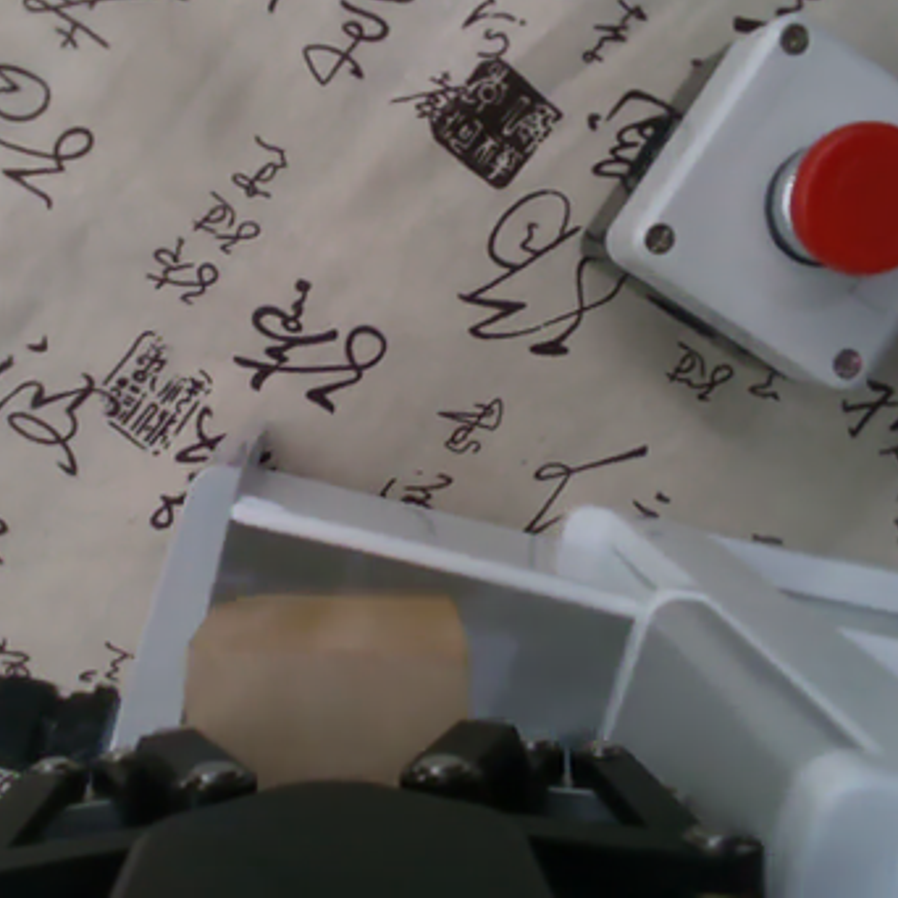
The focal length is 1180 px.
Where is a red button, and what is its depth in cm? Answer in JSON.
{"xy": [870, 177], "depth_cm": 25.5}
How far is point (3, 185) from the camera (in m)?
0.337
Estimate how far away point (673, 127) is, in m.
0.339
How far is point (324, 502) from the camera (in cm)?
31.8
